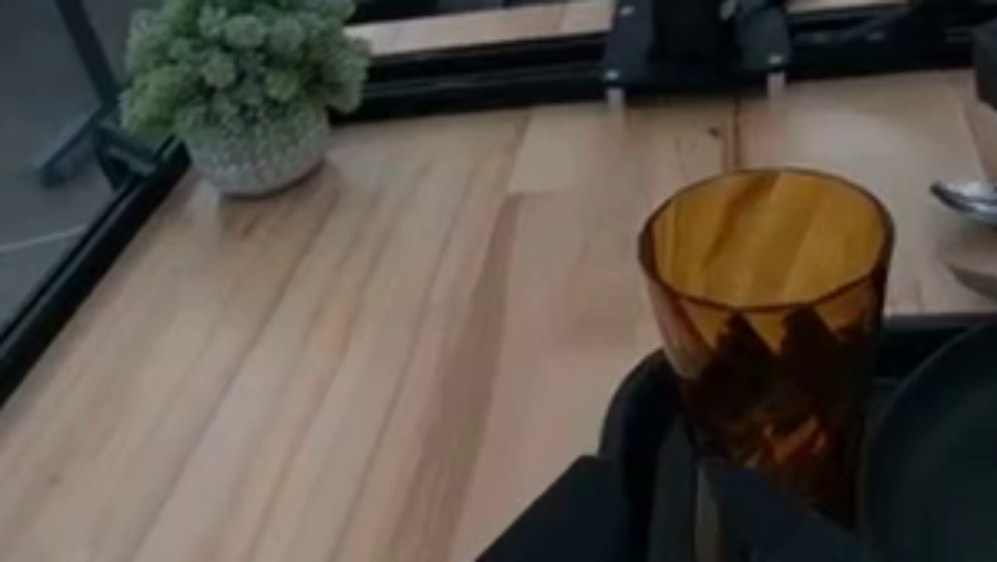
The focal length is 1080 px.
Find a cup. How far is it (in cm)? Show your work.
Pixel: (772, 237)
Endpoints: (658, 323), (868, 353)
Apparent size = √((868 - 658)² + (353 - 323)²) = 212 px
Real size ≈ 7.5 cm
Depth = focal length × real size / apparent size = 1080 × 7.5 / 212 = 38.2 cm
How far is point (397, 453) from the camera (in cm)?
50.2
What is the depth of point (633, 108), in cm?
74.6
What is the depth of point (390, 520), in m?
0.469
